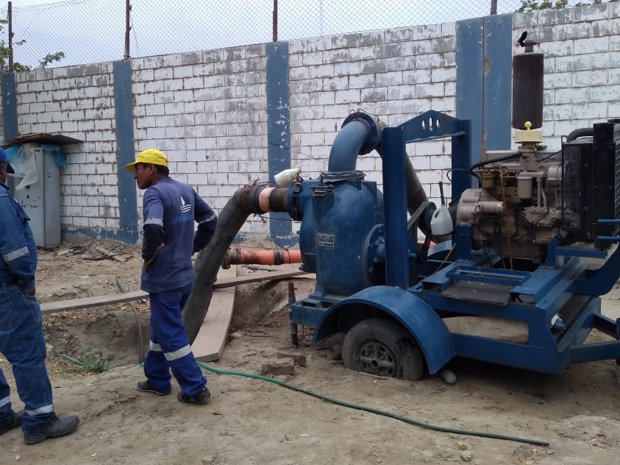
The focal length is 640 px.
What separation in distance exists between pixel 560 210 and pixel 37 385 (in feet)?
11.8

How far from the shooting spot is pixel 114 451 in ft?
11.9

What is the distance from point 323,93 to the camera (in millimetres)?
9635

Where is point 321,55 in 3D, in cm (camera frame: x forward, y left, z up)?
(959, -16, 262)

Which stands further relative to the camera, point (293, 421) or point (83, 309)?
point (83, 309)

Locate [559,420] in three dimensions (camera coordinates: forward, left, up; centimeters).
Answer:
(408, -158, -119)

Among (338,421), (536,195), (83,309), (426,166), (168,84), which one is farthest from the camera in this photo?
(168,84)

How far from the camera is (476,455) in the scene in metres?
3.45

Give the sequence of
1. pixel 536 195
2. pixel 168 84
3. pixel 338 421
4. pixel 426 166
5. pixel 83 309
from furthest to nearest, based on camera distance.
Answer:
1. pixel 168 84
2. pixel 426 166
3. pixel 83 309
4. pixel 536 195
5. pixel 338 421

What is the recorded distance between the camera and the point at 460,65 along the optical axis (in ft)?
28.4

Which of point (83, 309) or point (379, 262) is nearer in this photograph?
point (379, 262)

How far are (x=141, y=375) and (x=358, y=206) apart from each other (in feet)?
7.01

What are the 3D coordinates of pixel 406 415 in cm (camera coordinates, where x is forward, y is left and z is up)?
(400, -60, -114)

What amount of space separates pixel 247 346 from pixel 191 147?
5610 millimetres

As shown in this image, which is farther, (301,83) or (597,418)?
(301,83)

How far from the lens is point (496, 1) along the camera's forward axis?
27.9 ft

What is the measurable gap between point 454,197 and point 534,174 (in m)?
1.28

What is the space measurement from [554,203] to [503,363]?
1183 millimetres

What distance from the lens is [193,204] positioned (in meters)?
4.52

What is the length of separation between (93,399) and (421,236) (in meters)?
5.09

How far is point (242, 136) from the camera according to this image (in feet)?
33.8

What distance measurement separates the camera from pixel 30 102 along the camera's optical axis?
12.2 m

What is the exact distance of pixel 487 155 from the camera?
16.6ft
